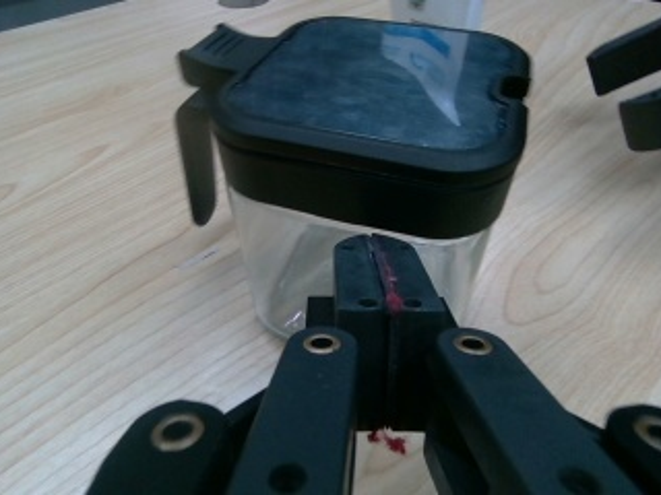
depth offset the spot at pixel (54,227) relative to the spot at pixel (550,407):
14.7 centimeters
sensor-to-spot at pixel (120,425) distance:
14.0 centimeters
camera depth of the spot at pixel (91,388):
14.9 centimeters
the spot at pixel (267,186) camera range:
10.2 centimeters
the spot at pixel (232,281) z-depth:
18.1 centimeters
the spot at pixel (232,281)–the spot at pixel (54,227) distance:
9.4 centimeters
Distance (the spot at pixel (550,407), the spot at pixel (267,186)):
7.1 centimeters
